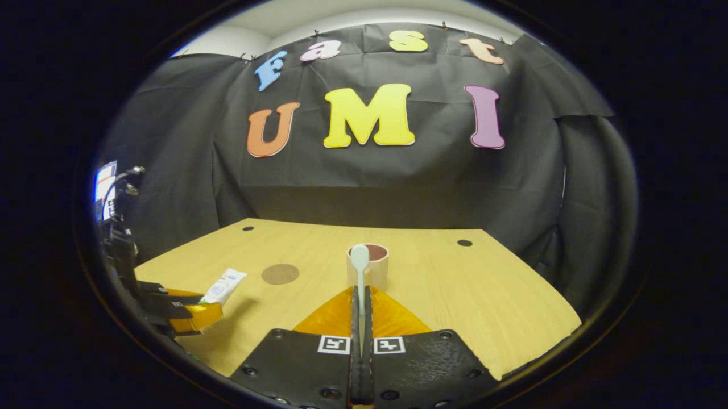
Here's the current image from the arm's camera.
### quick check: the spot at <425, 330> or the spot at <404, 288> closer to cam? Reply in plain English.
Of the two, the spot at <425, 330> and the spot at <404, 288>, the one nearest the camera is the spot at <425, 330>.

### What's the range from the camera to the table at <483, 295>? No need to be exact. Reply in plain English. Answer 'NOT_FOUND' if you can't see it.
In this image, the depth of the table at <483, 295> is roughly 277 mm.

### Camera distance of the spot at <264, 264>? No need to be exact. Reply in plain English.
From the viewpoint of this photo, the spot at <264, 264> is 398 mm away.

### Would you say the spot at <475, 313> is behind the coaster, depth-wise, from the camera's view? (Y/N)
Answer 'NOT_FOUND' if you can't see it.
N

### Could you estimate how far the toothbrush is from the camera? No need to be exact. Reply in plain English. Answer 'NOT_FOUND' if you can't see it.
The scene depth at the toothbrush is 135 mm.

